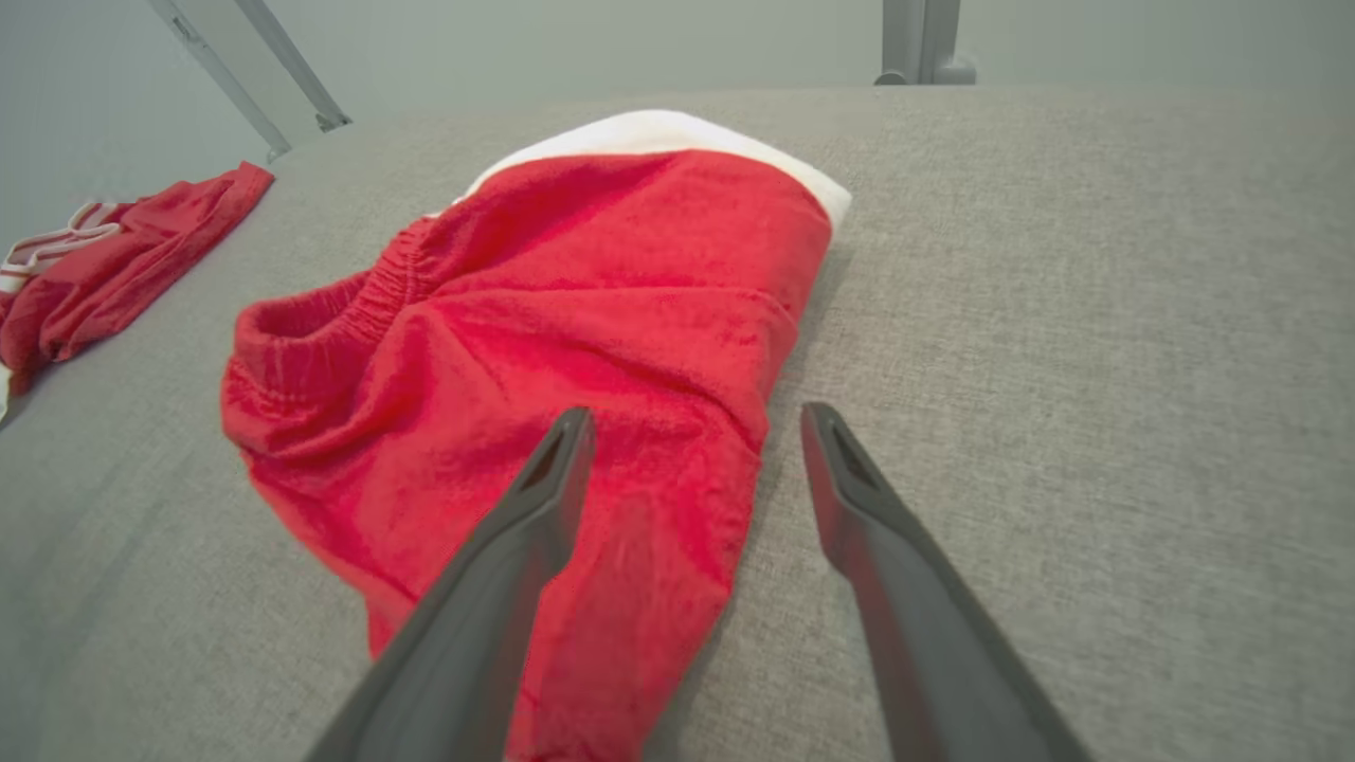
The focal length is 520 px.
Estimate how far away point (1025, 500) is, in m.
0.121
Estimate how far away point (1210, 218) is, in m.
0.159
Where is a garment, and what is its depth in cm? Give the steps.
Position in the image: (599, 287)
Endpoints: (237, 326), (753, 483)
Apparent size = sqrt((753 - 237)^2 + (483 - 326)^2) = 539 px
Real size ≈ 14.0 cm
Distance from the camera = focal length * real size / apparent size = 520 * 14.0 / 539 = 13.5 cm
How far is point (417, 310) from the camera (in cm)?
14.6
